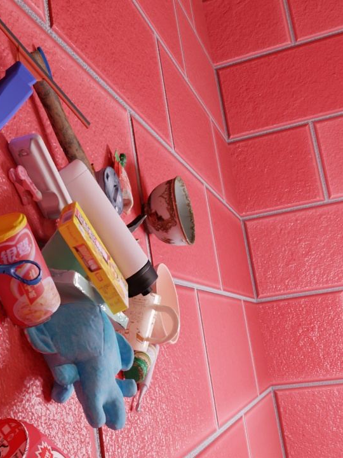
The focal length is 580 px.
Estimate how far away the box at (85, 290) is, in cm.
85.0
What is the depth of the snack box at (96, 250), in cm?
80.9
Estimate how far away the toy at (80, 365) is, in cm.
75.7
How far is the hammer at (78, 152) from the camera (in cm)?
92.6
